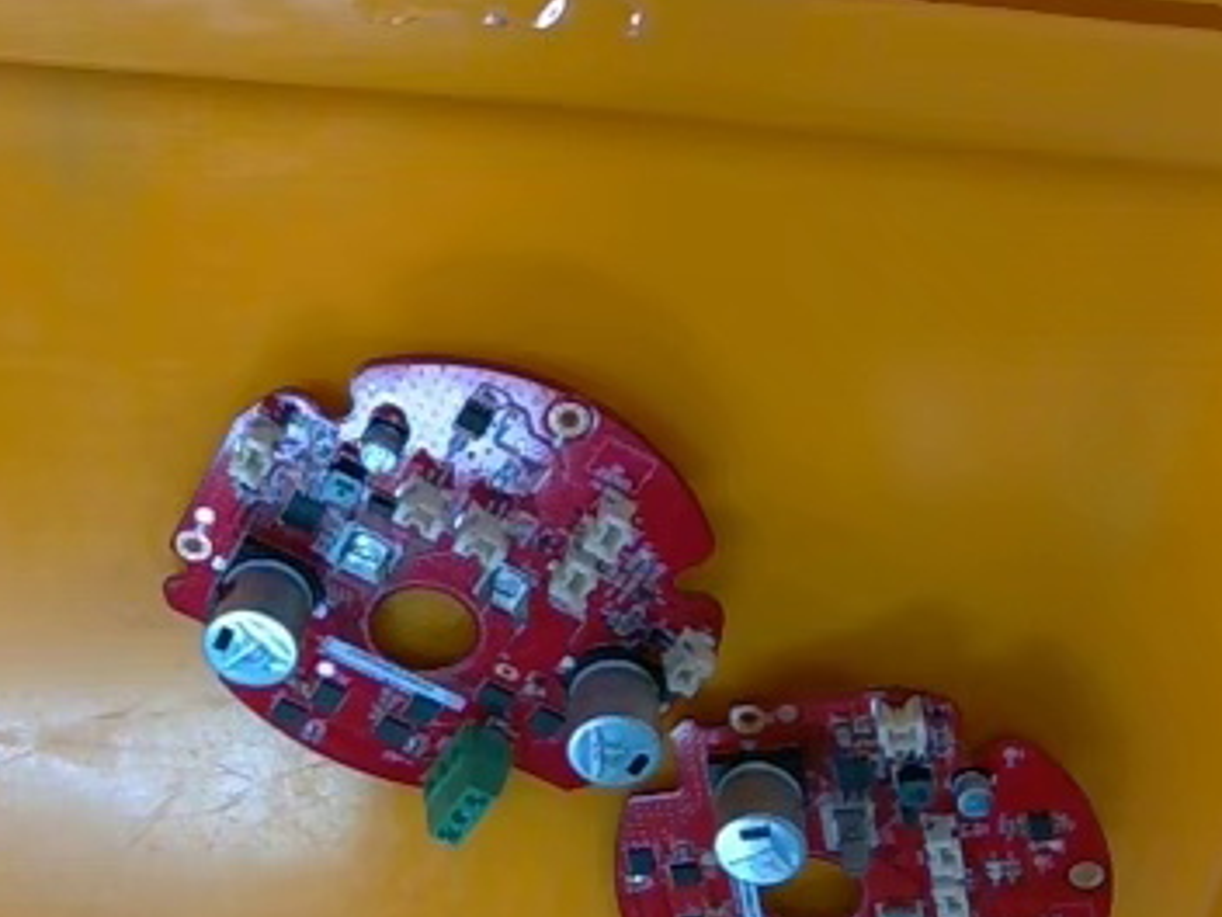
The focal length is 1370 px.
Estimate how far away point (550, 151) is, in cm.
21.6
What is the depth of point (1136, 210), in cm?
21.9
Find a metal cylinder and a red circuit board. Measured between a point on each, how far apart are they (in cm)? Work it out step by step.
Metal cylinder: pixel (758, 818), depth ≈ 23.7 cm
Red circuit board: pixel (498, 494), depth ≈ 22.4 cm
Difference across the image ≈ 7.3 cm
Depth difference = 23.7 - 22.4 = 1.3 cm
Distance = √(difference across the image² + depth difference²) = √(7.3² + 1.3²) = 7.4 cm
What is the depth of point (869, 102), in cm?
14.9
